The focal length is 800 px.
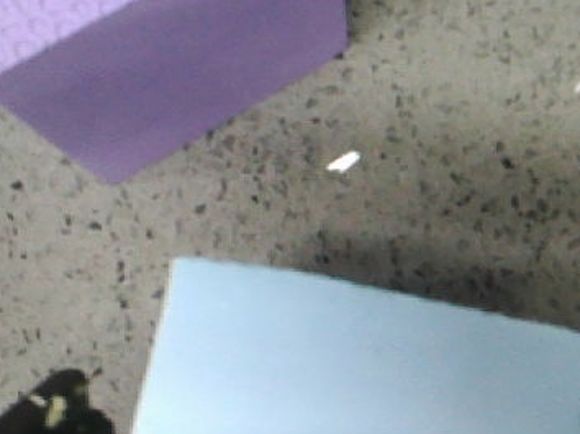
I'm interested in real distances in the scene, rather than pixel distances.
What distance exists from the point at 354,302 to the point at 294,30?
0.07 meters

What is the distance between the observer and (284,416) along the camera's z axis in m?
0.10

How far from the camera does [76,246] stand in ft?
0.56

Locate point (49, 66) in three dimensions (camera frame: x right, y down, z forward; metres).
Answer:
(-0.035, -0.022, 0.121)

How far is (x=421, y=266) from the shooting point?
164 millimetres

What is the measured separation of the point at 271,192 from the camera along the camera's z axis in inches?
6.71

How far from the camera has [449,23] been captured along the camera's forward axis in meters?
0.17

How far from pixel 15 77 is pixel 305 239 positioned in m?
0.07

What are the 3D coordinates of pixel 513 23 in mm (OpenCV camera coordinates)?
(49, -42, 174)

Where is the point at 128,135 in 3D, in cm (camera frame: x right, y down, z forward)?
(-3.0, -1.5, 15.4)

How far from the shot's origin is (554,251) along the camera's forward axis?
6.39 inches

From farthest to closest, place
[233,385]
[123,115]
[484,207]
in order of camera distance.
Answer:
[484,207]
[123,115]
[233,385]

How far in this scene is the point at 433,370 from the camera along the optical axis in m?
0.10

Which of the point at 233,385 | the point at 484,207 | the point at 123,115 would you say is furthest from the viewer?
the point at 484,207

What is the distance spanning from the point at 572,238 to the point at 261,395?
88 mm

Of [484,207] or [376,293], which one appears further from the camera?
[484,207]

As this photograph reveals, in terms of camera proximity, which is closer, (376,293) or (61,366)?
(376,293)

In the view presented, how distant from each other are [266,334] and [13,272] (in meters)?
0.09

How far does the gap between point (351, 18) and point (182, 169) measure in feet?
0.16

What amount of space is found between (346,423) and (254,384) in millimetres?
12

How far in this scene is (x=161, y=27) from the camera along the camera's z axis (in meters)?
0.13

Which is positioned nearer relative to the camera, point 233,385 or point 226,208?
point 233,385

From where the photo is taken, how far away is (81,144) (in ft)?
0.48
